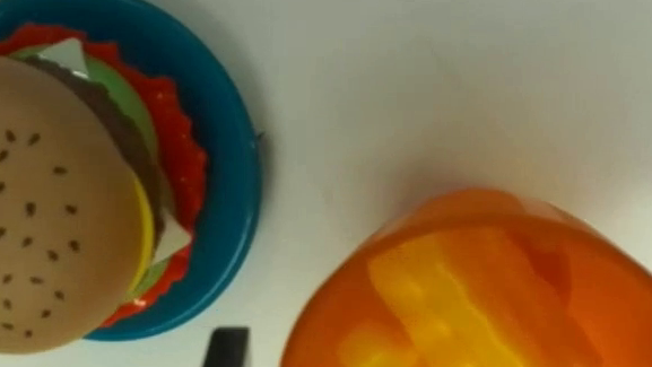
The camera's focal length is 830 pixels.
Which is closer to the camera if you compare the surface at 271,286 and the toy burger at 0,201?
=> The toy burger at 0,201
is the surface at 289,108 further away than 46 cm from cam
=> No
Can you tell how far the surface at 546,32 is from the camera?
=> About 20.8 cm
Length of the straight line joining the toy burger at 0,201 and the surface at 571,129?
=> About 13.7 cm
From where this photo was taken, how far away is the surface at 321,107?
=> About 22.0 cm
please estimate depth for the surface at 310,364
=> About 16.5 cm
